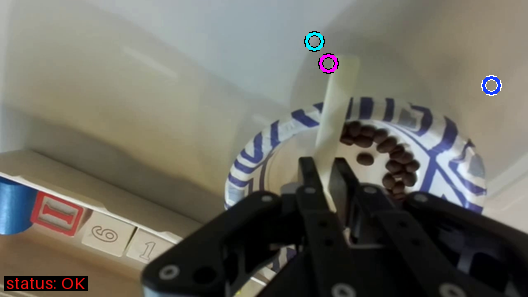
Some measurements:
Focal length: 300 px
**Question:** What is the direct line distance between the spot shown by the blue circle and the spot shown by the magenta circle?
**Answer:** Approx. 93 millimeters

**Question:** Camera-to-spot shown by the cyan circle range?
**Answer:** Approx. 167 millimeters

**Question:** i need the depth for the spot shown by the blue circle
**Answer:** Approx. 172 millimeters

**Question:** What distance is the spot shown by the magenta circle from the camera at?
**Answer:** Approx. 173 millimeters

